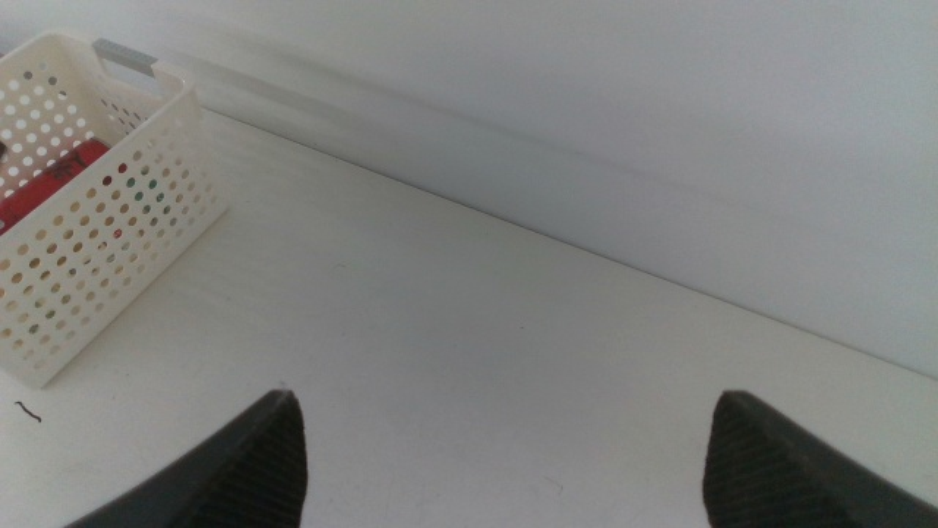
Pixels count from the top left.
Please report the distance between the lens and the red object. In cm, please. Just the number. 65.9
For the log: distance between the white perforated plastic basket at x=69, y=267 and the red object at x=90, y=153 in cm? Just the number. 20.6
